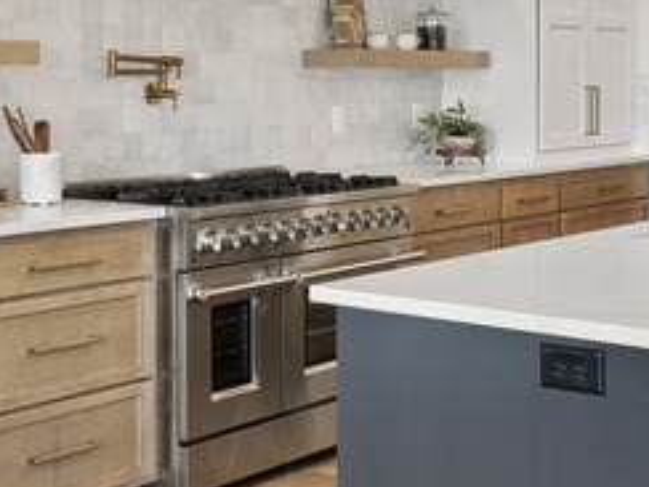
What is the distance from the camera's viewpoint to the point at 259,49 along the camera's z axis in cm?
514

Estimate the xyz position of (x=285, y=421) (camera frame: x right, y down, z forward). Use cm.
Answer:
(-12, 56, 435)

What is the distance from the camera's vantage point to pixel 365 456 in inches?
96.0

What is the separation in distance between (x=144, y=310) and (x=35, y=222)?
0.51 meters

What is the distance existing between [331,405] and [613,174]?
239 centimetres

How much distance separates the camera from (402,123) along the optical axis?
238 inches

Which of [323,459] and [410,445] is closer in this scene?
[410,445]

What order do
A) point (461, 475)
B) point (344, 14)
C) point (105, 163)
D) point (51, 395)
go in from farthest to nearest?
point (344, 14), point (105, 163), point (51, 395), point (461, 475)

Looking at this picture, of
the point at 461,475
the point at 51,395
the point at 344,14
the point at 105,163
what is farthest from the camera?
the point at 344,14

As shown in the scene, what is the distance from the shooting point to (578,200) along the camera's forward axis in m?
6.06

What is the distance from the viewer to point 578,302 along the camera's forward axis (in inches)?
87.4

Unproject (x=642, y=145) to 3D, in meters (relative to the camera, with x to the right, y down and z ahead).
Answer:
(1.57, -0.49, 6.79)

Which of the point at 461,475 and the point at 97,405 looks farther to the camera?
the point at 97,405

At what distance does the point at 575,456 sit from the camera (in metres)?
2.20

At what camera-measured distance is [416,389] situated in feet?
7.77

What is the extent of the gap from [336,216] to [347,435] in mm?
2062

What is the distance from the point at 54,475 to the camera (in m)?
3.69

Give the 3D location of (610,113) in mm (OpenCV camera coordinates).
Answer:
(1373, -631, 6577)

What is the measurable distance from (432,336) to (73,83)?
94.9 inches

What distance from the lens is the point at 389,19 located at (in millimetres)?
5901

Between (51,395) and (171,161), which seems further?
(171,161)

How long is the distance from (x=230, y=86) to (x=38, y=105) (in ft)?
3.06

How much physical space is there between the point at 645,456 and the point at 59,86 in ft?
9.01
